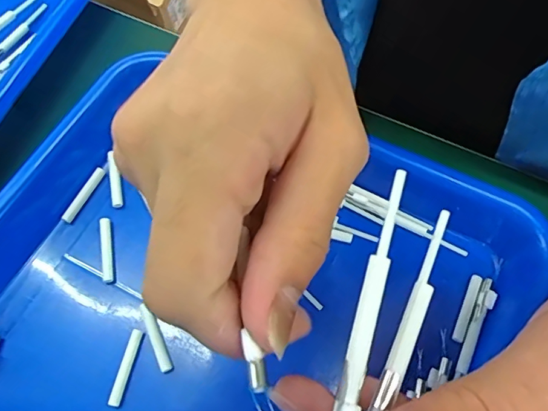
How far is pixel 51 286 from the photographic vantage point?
0.762 ft

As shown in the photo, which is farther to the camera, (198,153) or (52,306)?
(52,306)

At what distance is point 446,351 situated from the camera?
0.712ft

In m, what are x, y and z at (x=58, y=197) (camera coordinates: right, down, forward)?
(-0.112, -0.004, 0.243)

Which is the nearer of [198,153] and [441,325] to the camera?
[198,153]

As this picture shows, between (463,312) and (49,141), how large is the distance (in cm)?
22.1

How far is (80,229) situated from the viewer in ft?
0.804

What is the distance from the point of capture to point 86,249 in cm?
24.0

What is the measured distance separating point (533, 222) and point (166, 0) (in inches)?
33.91

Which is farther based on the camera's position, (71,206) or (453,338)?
(71,206)

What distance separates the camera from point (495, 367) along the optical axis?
11.1 centimetres

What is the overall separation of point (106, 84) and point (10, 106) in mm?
54

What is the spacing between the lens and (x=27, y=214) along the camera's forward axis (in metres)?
0.232

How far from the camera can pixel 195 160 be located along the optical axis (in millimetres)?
114

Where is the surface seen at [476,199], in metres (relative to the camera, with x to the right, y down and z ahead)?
(0.100, -0.003, 0.233)

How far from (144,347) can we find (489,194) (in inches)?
7.05

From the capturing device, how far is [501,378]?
4.21 inches

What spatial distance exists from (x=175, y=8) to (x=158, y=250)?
3.034 ft

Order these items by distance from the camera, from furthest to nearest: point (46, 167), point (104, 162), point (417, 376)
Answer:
point (104, 162)
point (46, 167)
point (417, 376)

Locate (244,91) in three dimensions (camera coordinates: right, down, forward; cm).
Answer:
(-0.8, -2.9, 12.0)

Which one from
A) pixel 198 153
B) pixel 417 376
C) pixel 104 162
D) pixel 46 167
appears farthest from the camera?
pixel 104 162

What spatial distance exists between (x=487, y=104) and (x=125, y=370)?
8.26 inches

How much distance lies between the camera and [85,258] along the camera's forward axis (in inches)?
9.36
